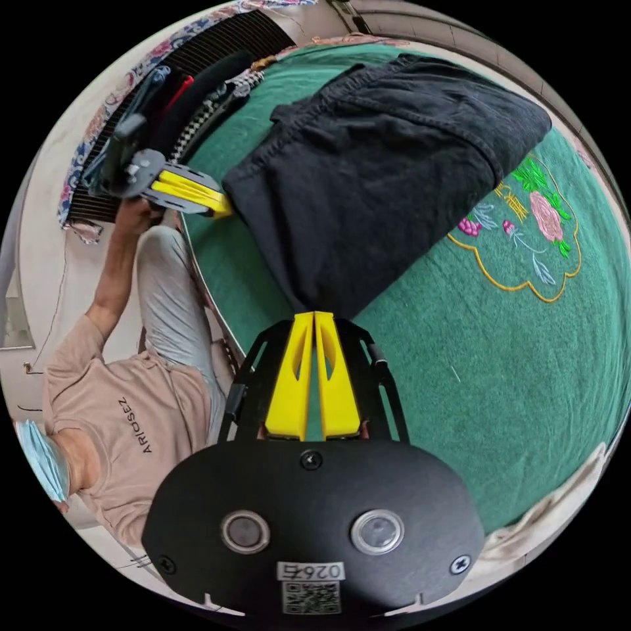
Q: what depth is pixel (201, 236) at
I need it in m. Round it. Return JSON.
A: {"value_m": 0.24}
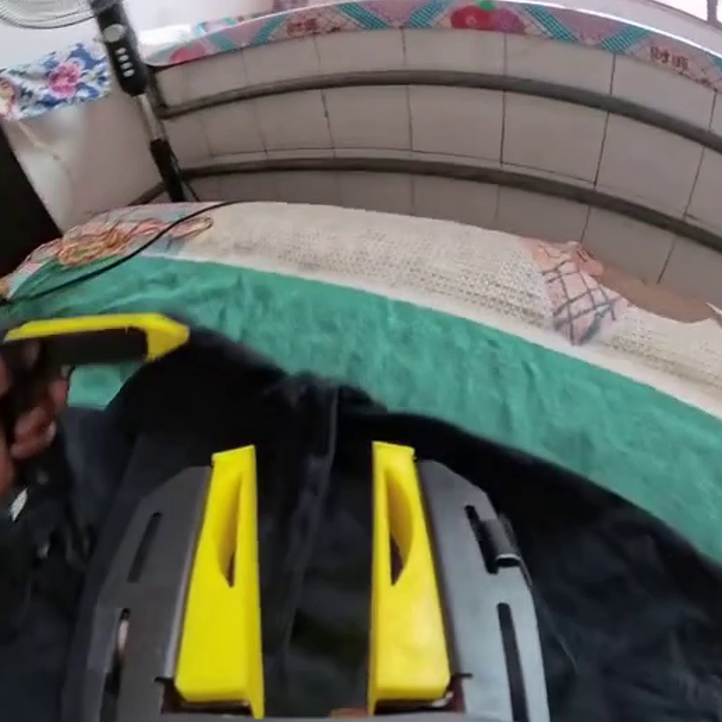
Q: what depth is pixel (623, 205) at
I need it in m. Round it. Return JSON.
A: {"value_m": 1.33}
